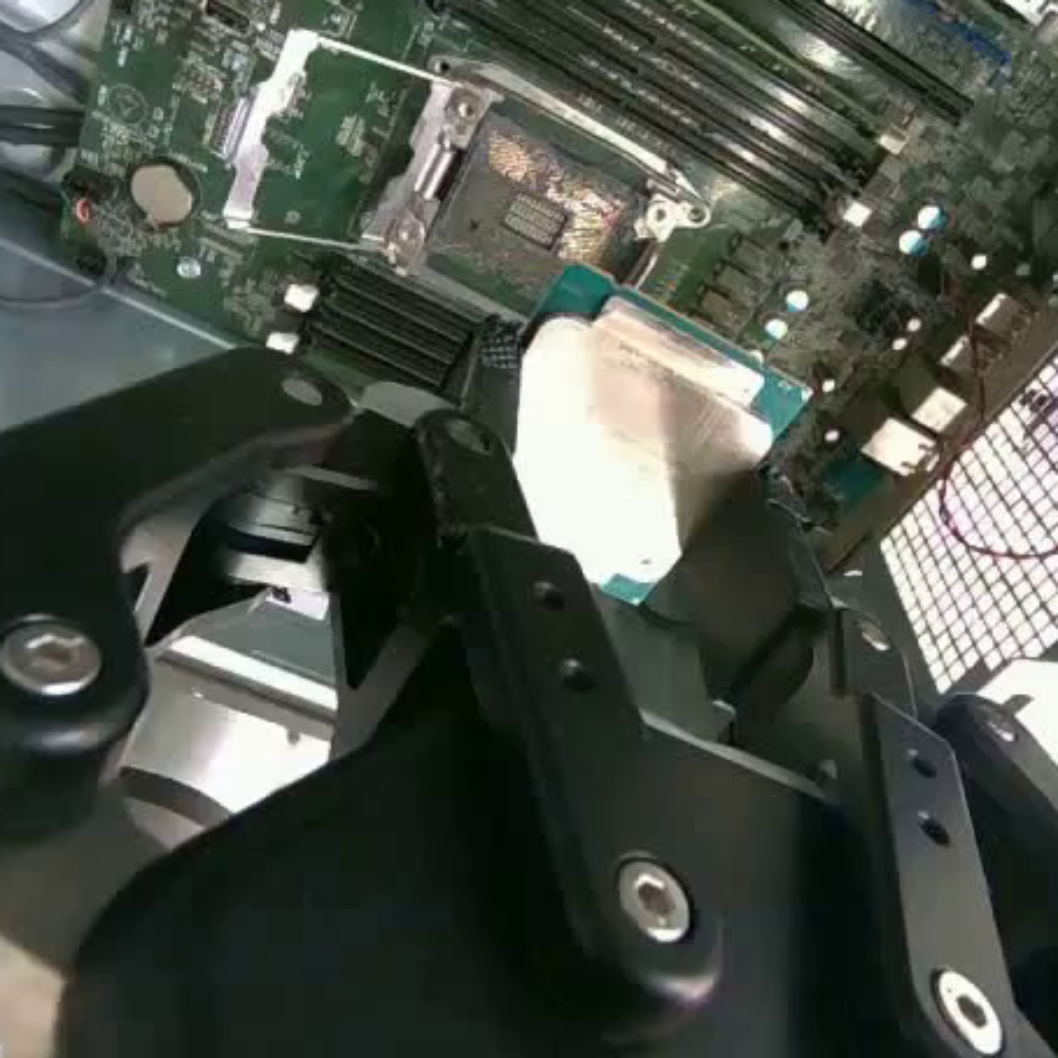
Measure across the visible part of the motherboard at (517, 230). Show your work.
True size ≈ 33.2 cm
Edge pixels: (66, 230), (1040, 230)
Apparent size = 1040 - 66 = 974 px
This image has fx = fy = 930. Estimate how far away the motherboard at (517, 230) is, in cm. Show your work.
Depth = focal length · true size / apparent size = 930 · 33.2 / 974 = 31.7 cm
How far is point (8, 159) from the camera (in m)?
0.32
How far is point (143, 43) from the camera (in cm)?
28.3
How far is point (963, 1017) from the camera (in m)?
0.06
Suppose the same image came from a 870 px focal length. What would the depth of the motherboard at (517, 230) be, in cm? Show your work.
Depth = focal length · true size / apparent size = 870 · 33.2 / 974 = 29.7 cm
